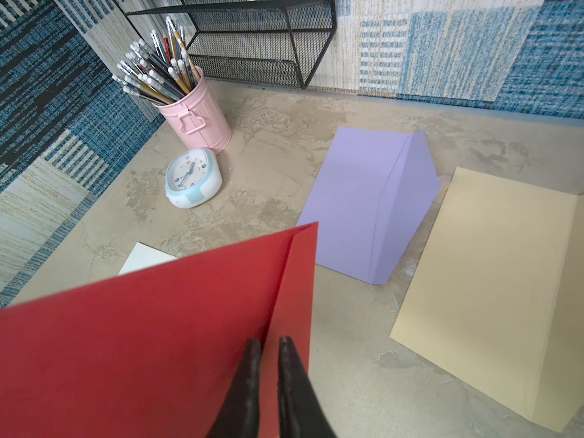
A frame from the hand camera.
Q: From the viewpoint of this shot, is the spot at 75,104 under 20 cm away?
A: No.
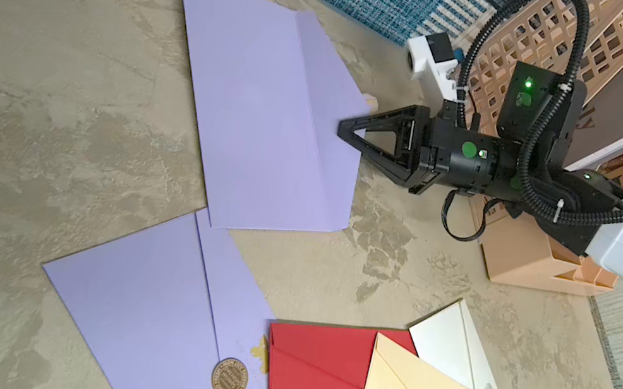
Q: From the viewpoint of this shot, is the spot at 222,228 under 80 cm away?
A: Yes.
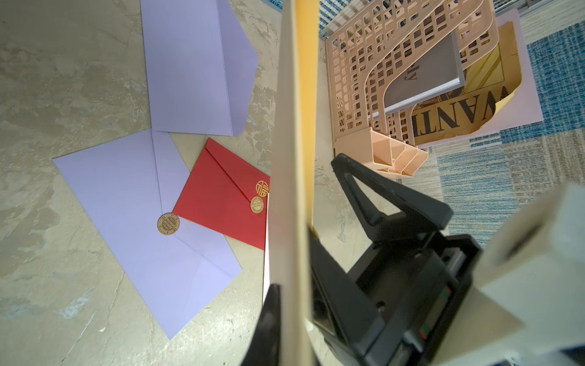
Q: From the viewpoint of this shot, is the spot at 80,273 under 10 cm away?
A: No.
